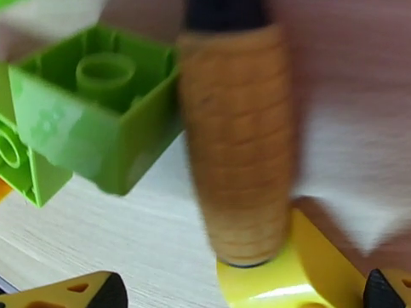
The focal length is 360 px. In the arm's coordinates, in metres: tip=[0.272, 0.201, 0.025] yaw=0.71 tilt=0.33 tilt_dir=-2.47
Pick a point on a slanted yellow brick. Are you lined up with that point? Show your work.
Slanted yellow brick: at (288, 288)
Where the gripper would land: (248, 292)
Error right in the image ≈ 0.011 m
Error up in the image ≈ 0.008 m
Image right, in the arm's axes = (cos(yaw), sin(yaw)) = (cos(0.71), sin(0.71)) = (0.758, 0.652)
Image up, in the arm's axes = (-sin(yaw), cos(yaw)) = (-0.652, 0.758)
Move = error right × image right + error up × image up = 0.011 × (0.758, 0.652) + 0.008 × (-0.652, 0.758) = (0.003, 0.013) m
Target = tip + move = (0.272, 0.201) + (0.003, 0.013) = (0.275, 0.214) m
Distance to move = √(0.003² + 0.013²) = 0.013 m
Lined up (within 0.02 m)? 0.013 < 0.02, so yes
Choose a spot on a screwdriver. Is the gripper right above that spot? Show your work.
Screwdriver: at (237, 145)
Where the gripper would land: (248, 292)
Error right in the image ≈ -0.002 m
Error up in the image ≈ 0.050 m
Image right, in the arm's axes = (cos(yaw), sin(yaw)) = (cos(0.71), sin(0.71)) = (0.758, 0.652)
Image up, in the arm's axes = (-sin(yaw), cos(yaw)) = (-0.652, 0.758)
Move = error right × image right + error up × image up = -0.002 × (0.758, 0.652) + 0.050 × (-0.652, 0.758) = (-0.034, 0.037) m
Target = tip + move = (0.272, 0.201) + (-0.034, 0.037) = (0.238, 0.238) m
Distance to move = √((-0.034)² + 0.037²) = 0.050 m
Lined up (within 0.02 m)? 0.050 ≥ 0.02, so no
